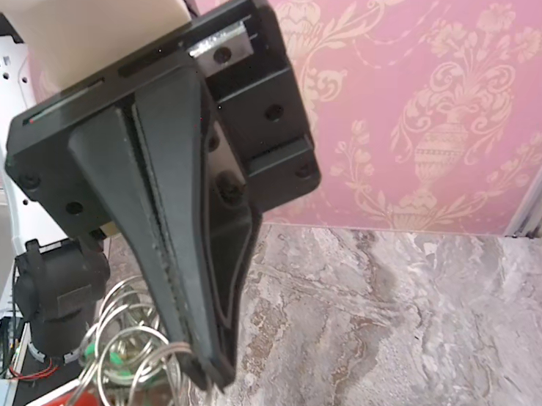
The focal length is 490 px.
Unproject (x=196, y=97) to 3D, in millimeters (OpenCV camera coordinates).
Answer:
(-23, -29, 143)

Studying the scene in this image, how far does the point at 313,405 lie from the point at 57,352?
0.929 ft

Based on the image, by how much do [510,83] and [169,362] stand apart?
0.833 metres

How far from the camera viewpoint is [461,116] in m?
0.855

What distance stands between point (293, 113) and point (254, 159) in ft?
0.070

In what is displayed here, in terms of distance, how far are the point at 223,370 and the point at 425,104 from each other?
77.2 cm

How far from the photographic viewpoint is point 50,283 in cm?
43.0

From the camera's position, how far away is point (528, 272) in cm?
84.8

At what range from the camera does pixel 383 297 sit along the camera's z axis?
28.61 inches

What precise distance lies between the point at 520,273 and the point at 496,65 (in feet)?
0.966

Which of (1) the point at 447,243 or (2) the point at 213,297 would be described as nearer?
(2) the point at 213,297

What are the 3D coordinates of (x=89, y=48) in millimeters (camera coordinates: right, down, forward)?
(-60, -48, 154)

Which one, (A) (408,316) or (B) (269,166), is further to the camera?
(A) (408,316)

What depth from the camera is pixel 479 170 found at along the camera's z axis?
918mm

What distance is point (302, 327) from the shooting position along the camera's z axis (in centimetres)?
64.7

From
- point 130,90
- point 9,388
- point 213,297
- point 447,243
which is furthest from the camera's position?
point 447,243

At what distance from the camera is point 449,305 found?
74.7 centimetres

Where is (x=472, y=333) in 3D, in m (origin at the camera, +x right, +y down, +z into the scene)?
(0.251, 0.160, 0.709)

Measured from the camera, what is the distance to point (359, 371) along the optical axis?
24.05 inches

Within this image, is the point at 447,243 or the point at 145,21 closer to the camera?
the point at 145,21

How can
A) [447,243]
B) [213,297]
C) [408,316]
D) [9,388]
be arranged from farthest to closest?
[447,243] > [408,316] > [9,388] > [213,297]

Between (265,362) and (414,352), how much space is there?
0.192 meters

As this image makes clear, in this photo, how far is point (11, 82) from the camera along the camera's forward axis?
435 millimetres
